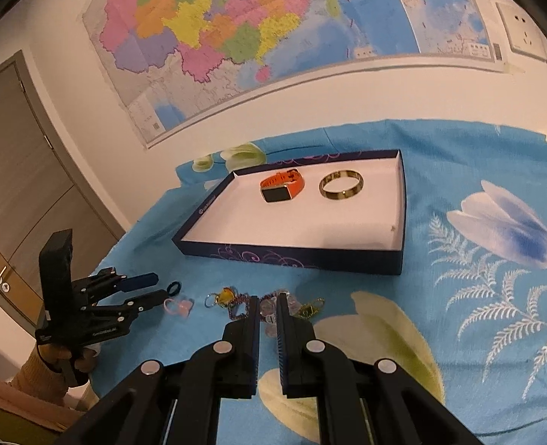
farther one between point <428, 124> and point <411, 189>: point <428, 124>
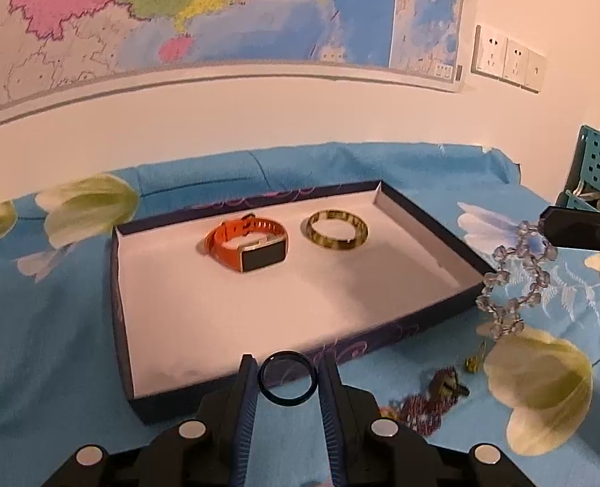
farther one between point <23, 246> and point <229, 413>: point <23, 246>
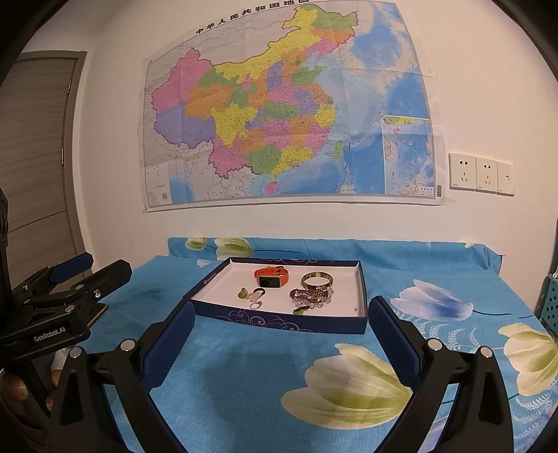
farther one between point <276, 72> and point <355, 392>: point <276, 72>
